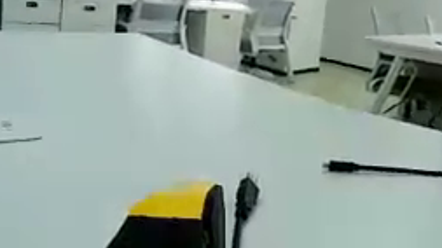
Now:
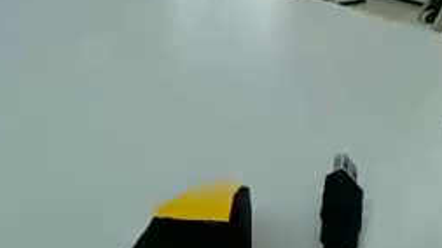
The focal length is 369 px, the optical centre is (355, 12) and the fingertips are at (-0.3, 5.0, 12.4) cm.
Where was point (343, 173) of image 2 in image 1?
[249, 180]
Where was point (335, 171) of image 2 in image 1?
[244, 179]
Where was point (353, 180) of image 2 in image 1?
[255, 185]
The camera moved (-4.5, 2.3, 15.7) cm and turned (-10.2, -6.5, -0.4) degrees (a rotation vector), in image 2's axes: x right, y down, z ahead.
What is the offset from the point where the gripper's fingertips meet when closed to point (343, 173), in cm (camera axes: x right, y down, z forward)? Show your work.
Same point in image 1: (249, 180)
Lens distortion: too large to triangulate
Depth: about 13.0 cm
Right of the camera: about -0.5 cm
Down from the camera: about 6.1 cm
Offset = (right, down, depth) - fingertips = (-0.5, 6.1, 13.0) - (-0.3, 5.0, 12.4) = (-0.2, 1.1, 0.6) cm
Would closing now pinch that exact spot? maybe
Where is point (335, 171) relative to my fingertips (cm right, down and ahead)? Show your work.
Same point in image 1: (244, 179)
Lens distortion: too large to triangulate
Depth: about 13.1 cm
Right of the camera: about -0.7 cm
Down from the camera: about 6.0 cm
Offset = (right, down, depth) - fingertips = (-0.7, 6.0, 13.1) - (-0.3, 5.0, 12.4) = (-0.4, 1.0, 0.7) cm
Would closing now pinch that exact spot? maybe
